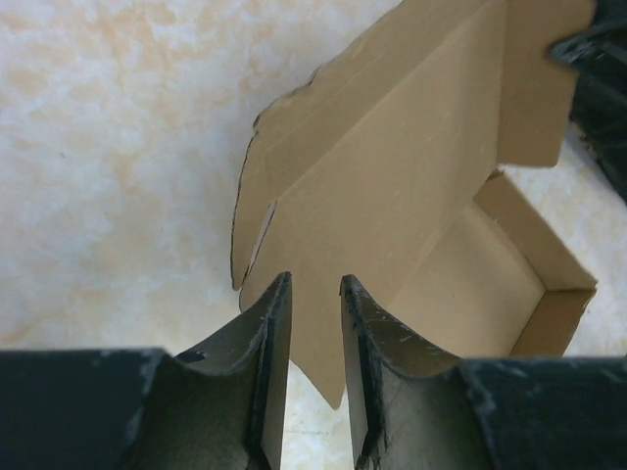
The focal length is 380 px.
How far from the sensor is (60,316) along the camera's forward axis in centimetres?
30.0

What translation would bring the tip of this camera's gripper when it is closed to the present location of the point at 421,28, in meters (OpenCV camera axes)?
(0.062, -0.146, 0.083)

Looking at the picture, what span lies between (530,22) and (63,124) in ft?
1.270

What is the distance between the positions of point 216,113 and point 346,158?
209mm

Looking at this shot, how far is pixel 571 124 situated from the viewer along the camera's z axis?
0.578m

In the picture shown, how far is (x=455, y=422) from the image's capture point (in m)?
0.038

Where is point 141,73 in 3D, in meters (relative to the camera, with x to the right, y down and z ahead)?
(-0.167, -0.152, 0.357)

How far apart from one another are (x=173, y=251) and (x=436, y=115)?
9.65 inches

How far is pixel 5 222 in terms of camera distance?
0.977 ft

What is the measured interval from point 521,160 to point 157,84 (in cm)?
35.7

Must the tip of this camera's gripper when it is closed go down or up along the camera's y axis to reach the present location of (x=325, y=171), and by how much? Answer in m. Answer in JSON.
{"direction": "up", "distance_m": 0.055}

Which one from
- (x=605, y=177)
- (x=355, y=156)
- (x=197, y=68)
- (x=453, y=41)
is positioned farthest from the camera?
(x=605, y=177)

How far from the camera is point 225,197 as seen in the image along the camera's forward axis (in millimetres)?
366

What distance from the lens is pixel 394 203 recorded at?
284 millimetres

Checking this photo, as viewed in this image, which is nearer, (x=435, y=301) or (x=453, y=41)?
(x=453, y=41)

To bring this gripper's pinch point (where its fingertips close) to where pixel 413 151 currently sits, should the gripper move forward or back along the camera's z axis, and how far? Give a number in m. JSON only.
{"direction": "forward", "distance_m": 0.126}

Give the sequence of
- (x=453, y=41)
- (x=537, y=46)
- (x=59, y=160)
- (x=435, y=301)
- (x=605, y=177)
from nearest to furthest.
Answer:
1. (x=453, y=41)
2. (x=537, y=46)
3. (x=59, y=160)
4. (x=435, y=301)
5. (x=605, y=177)

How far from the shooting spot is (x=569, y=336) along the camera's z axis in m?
0.428

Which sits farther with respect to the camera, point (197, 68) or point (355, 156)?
point (197, 68)

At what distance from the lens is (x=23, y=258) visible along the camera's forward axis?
11.72 inches

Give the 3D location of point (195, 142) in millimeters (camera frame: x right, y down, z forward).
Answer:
(-118, -89, 364)

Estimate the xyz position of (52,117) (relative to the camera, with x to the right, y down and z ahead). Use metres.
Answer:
(-0.227, -0.101, 0.323)

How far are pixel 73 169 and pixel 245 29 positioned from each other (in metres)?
0.225

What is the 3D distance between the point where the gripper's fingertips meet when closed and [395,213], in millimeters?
159

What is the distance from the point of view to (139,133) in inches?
13.66

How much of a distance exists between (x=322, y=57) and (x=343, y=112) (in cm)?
26.4
